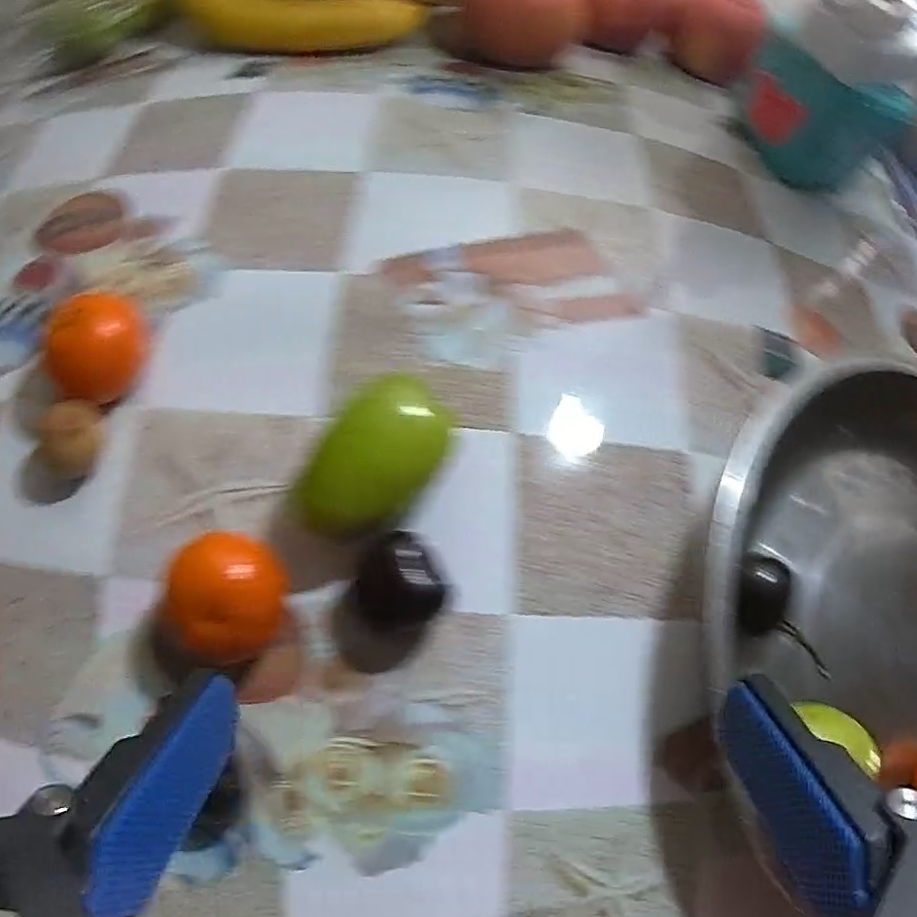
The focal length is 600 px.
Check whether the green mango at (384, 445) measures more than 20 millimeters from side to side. Yes.
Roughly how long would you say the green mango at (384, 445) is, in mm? 50
